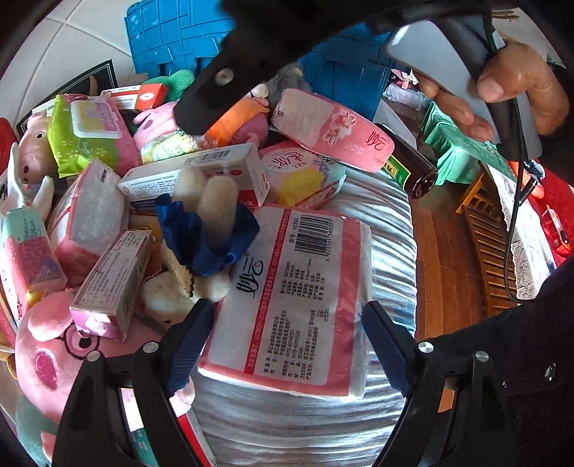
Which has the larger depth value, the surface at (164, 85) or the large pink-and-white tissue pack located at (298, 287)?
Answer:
The surface at (164, 85), I'd say.
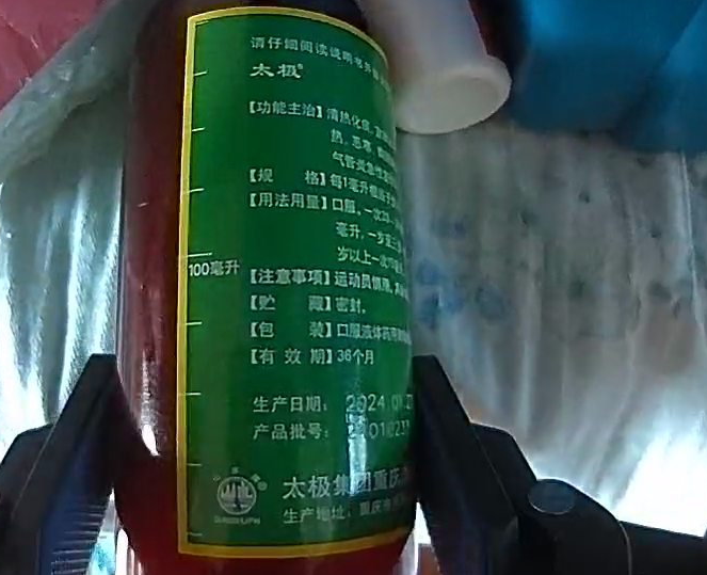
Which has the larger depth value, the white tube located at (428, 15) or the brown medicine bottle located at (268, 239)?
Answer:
The white tube, I'd say.
